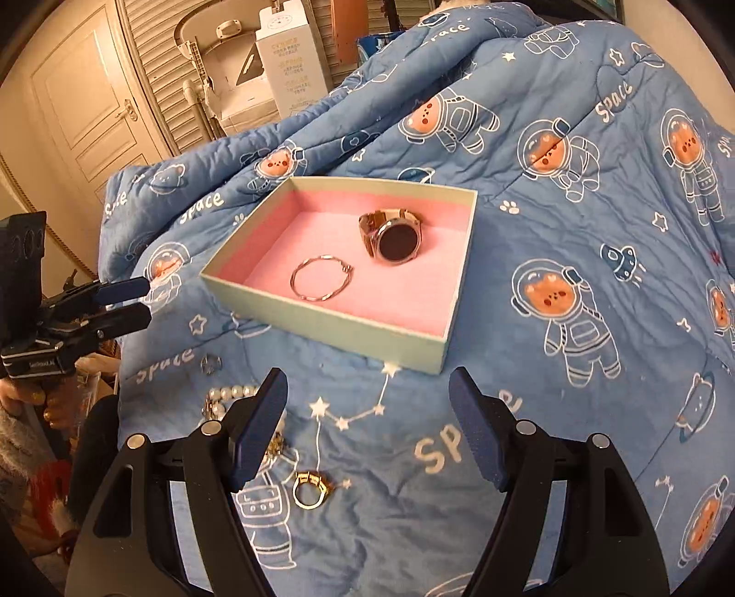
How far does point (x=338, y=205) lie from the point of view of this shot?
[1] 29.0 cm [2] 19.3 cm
1

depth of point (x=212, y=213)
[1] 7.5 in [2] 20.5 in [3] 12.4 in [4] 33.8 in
3

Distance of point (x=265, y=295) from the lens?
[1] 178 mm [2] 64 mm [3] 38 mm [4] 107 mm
1

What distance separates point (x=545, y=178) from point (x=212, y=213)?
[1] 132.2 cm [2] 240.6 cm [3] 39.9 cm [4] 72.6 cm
3

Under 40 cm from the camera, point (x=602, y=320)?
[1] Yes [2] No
1

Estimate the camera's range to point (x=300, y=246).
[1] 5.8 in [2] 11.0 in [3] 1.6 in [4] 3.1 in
2

